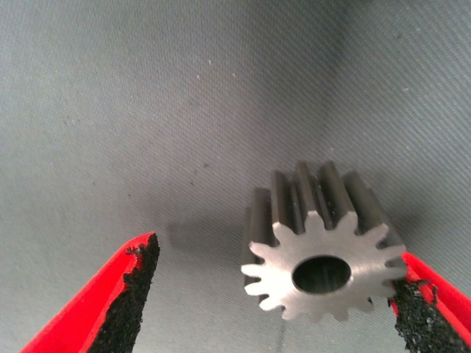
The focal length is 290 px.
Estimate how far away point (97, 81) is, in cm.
7.7
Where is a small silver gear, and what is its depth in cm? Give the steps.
Pixel: (321, 265)
Endpoints: (320, 169), (324, 314)
Size in the image = sqrt((324 - 320)^2 + (314 - 169)^2) = 145 px
True size: about 4.2 cm
Depth = focal length * true size / size in the image = 290 * 4.2 / 145 = 8.4 cm
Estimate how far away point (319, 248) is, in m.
0.070
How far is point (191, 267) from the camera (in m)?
0.113
